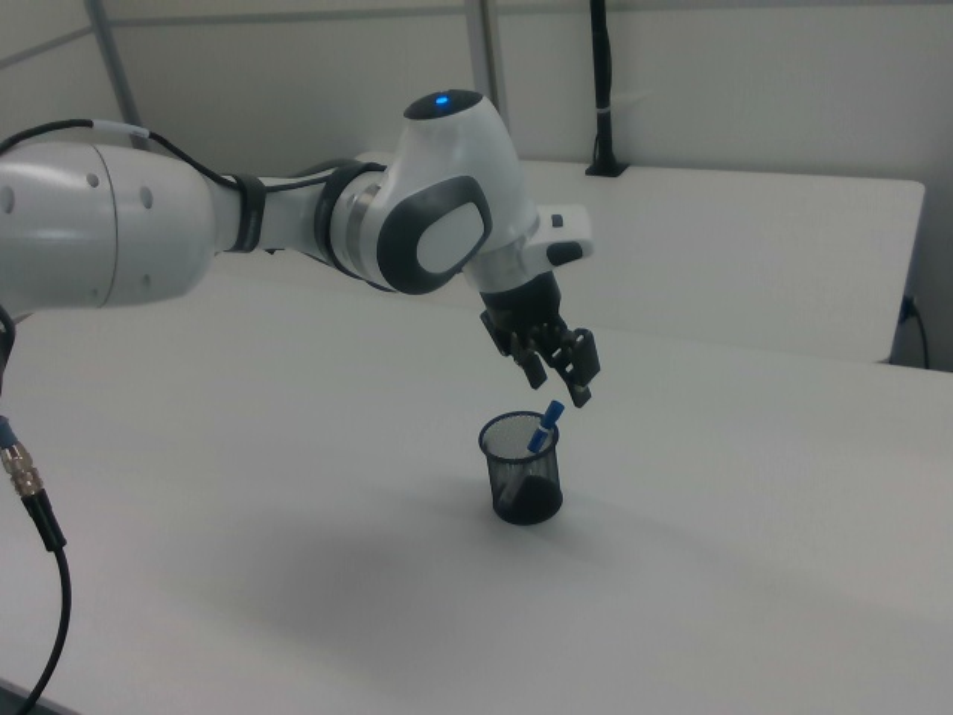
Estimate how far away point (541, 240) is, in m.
0.81
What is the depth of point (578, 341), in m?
0.87
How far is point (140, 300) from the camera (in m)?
0.61
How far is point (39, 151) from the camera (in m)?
0.56
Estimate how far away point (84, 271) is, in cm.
56.9
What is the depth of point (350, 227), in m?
0.75
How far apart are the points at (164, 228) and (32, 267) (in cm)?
8.3
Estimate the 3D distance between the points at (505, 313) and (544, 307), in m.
0.04
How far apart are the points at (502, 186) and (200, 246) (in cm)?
27.7
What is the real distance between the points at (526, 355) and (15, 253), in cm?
54.7
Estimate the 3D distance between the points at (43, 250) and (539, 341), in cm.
48.3
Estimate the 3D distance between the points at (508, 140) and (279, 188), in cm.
20.2
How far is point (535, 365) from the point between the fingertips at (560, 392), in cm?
4.0
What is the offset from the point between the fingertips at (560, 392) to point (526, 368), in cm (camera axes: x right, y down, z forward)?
-3.7, -2.6, 0.0
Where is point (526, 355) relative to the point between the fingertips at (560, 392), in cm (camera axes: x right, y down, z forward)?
-3.7, -4.0, -0.4
